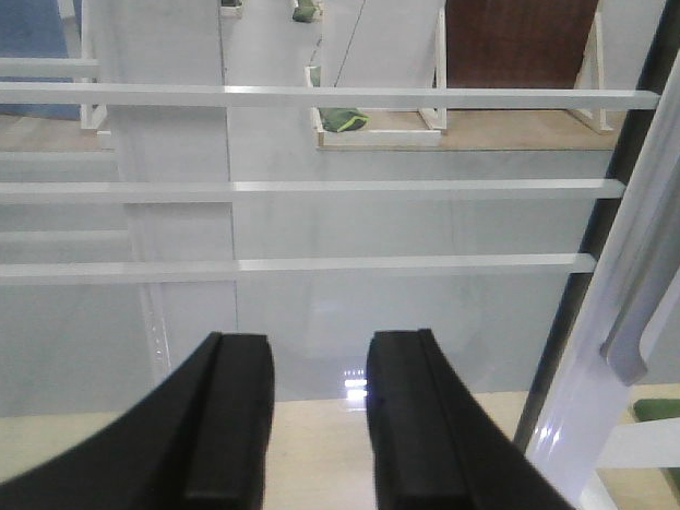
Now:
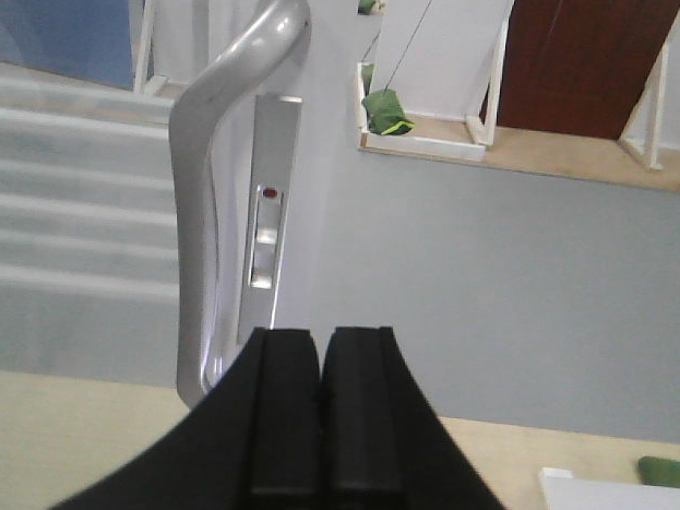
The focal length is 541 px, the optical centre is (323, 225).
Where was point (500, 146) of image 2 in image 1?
[455, 129]
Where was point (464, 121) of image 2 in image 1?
[417, 110]
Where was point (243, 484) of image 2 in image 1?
on the gripper
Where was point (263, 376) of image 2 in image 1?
on the gripper
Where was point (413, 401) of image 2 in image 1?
on the gripper
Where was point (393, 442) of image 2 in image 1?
on the gripper
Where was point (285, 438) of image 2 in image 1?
on the gripper
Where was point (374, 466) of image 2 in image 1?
on the gripper
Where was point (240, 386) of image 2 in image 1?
on the gripper
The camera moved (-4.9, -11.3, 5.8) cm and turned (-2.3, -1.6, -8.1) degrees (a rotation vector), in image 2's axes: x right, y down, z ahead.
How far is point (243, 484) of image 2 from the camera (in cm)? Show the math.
In image 1: it moves with the camera, so can't triangulate
Estimated depth ~ 7.1 cm
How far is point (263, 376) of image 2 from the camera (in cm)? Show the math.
In image 1: it moves with the camera, so can't triangulate
Estimated depth ~ 9.9 cm
